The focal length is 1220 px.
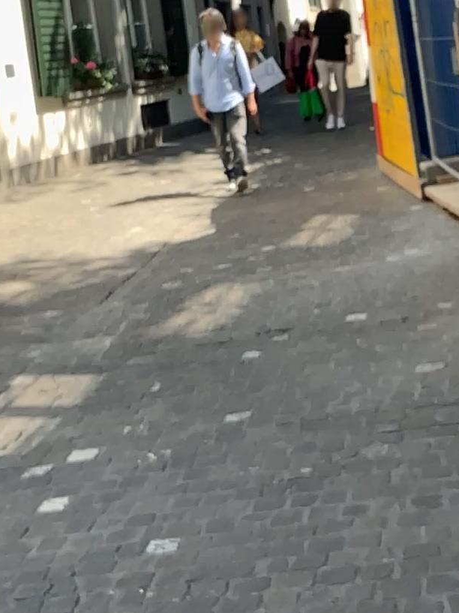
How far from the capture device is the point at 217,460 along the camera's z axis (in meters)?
4.11

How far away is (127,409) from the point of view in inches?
192

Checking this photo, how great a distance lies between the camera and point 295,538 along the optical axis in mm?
3378

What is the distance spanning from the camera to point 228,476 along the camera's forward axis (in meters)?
3.94
